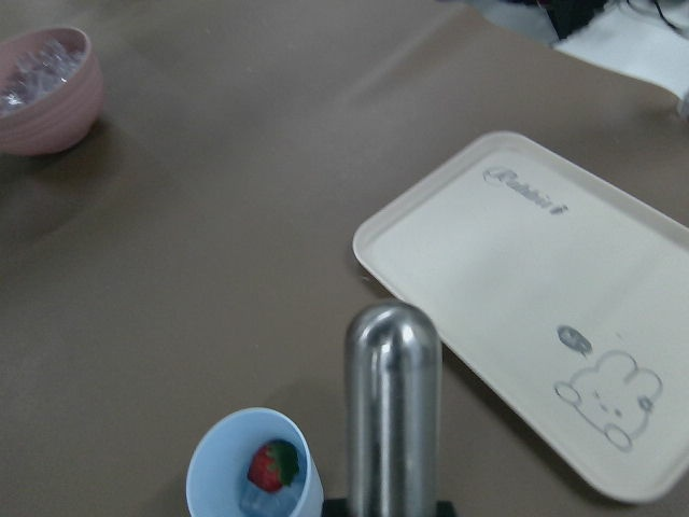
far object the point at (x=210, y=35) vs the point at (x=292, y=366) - The point at (x=210, y=35)
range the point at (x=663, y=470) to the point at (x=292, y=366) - 10.8 in
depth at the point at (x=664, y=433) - 13.3 in
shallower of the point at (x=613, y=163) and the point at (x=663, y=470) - The point at (x=663, y=470)
